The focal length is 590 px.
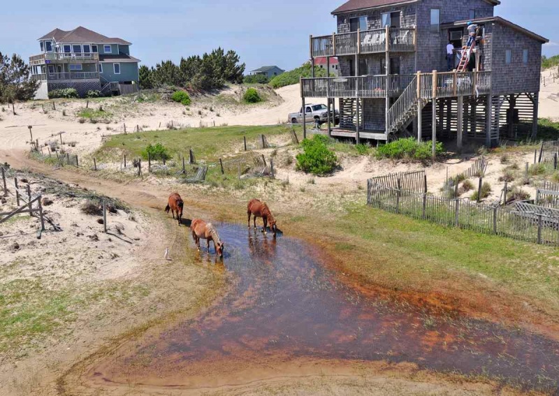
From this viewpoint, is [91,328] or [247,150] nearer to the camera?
[91,328]

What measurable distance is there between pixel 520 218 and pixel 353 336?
9.14 meters

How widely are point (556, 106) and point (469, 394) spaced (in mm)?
42902

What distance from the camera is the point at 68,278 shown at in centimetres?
1859

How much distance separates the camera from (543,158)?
100 ft

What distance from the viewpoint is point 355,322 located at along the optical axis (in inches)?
637

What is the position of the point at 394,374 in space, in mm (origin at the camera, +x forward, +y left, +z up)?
(13477, -2624, -4036)

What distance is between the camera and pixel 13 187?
27.4 m

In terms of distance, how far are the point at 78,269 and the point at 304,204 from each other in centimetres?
1269

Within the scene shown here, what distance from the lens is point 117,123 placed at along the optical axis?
56562 mm

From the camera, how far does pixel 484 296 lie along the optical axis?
17.5 metres

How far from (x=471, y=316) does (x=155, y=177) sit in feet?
76.1

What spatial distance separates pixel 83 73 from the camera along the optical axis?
68.3 m

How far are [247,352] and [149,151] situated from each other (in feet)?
82.7

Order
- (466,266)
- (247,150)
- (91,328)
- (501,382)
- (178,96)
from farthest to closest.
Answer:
(178,96) > (247,150) > (466,266) > (91,328) > (501,382)

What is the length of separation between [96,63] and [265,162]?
42.9m

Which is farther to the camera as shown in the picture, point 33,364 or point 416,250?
point 416,250

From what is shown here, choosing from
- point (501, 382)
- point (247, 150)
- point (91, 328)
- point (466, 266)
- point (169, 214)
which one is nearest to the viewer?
point (501, 382)

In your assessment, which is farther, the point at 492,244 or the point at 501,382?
the point at 492,244

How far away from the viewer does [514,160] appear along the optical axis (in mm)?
31297

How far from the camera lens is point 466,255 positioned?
67.5ft

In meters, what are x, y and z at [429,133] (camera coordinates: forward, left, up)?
(39.34, -9.99, 4.33)

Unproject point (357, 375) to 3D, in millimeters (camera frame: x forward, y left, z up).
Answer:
(13500, -1782, -4059)
